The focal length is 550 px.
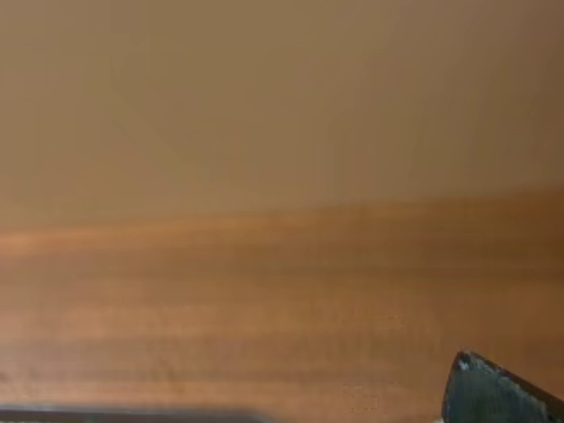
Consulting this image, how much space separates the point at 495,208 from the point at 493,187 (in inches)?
1.10

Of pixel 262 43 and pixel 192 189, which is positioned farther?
pixel 192 189

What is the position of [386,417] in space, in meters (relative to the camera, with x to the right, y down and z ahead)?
(0.083, 0.169, 0.489)

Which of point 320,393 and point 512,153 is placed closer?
point 320,393

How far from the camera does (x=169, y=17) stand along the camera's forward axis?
519 millimetres

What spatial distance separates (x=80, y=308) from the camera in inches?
23.72

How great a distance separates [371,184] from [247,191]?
0.144 m

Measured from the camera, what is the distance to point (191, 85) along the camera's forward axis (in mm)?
573

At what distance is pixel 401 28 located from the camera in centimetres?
54.3

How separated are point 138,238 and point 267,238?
163mm

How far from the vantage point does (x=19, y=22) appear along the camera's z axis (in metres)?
0.511

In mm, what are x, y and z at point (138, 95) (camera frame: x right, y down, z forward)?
(-155, -125, 577)

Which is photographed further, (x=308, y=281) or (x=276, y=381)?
(x=308, y=281)

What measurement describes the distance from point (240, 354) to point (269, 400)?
55mm

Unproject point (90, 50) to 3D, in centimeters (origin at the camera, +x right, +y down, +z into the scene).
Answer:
(-19.6, -16.7, 53.6)

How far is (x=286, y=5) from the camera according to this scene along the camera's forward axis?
1.705 ft

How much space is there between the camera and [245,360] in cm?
53.8

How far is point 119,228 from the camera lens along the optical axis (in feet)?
2.288

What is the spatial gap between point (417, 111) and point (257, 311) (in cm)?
26.8

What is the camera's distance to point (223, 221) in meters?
0.691

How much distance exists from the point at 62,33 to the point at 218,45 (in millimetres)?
161
